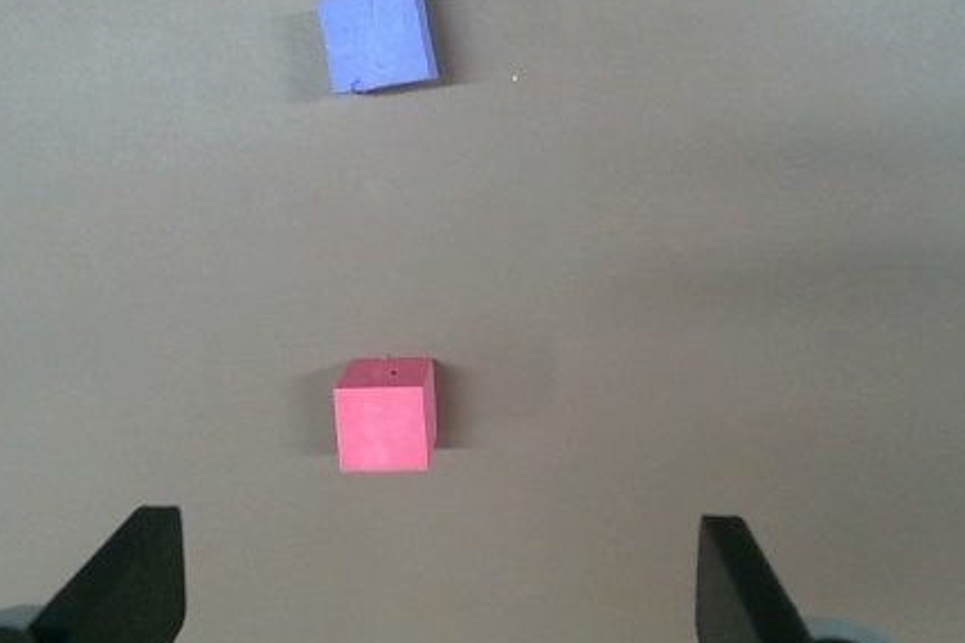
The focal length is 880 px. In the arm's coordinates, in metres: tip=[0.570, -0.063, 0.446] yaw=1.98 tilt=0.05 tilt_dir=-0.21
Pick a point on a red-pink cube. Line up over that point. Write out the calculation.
Red-pink cube: pixel (383, 394)
Spot straight below the gripper: (502, 240)
Offset right in the picture ≈ -0.079 m
Offset up in the picture ≈ -0.093 m
Picture right, in the arm's axes = (cos(yaw), sin(yaw)) = (cos(1.98), sin(1.98)) = (-0.398, 0.917)
Picture up, in the arm's axes = (-sin(yaw), cos(yaw)) = (-0.917, -0.398)
Move = offset right · picture right + offset up · picture up = -0.079 · (-0.398, 0.917) + (-0.093) · (-0.917, -0.398) = (0.117, -0.035) m
Target = tip + move = (0.570, -0.063) + (0.117, -0.035) = (0.687, -0.098) m
Distance to move = √(0.117² + (-0.035)²) = 0.122 m
Already lined up (within 0.02 m)? 0.122 ≥ 0.02, so no
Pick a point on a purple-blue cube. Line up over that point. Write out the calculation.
Purple-blue cube: pixel (379, 28)
Spot straight below the gripper: (502, 240)
Offset right in the picture ≈ -0.071 m
Offset up in the picture ≈ 0.141 m
Picture right, in the arm's axes = (cos(yaw), sin(yaw)) = (cos(1.98), sin(1.98)) = (-0.398, 0.917)
Picture up, in the arm's axes = (-sin(yaw), cos(yaw)) = (-0.917, -0.398)
Move = offset right · picture right + offset up · picture up = -0.071 · (-0.398, 0.917) + 0.141 · (-0.917, -0.398) = (-0.101, -0.121) m
Target = tip + move = (0.570, -0.063) + (-0.101, -0.121) = (0.469, -0.184) m
Distance to move = √((-0.101)² + (-0.121)²) = 0.158 m
Already lined up (within 0.02 m)? 0.158 ≥ 0.02, so no
